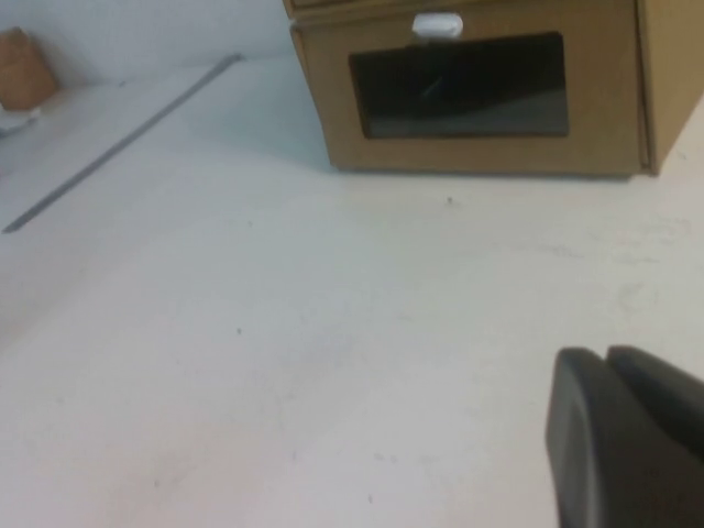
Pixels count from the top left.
- what's the real distance the surface at <397, 362> to the surface at <561, 50>
- About 240 millimetres
- what's the real distance the surface at <673, 117> to the surface at <512, 419>
- About 283 millimetres
- what's the real distance the surface at <183, 48> to the surface at <592, 256>
- About 896 millimetres
- What's the distance to the surface at <561, 50> from the camera position?
- About 446 millimetres
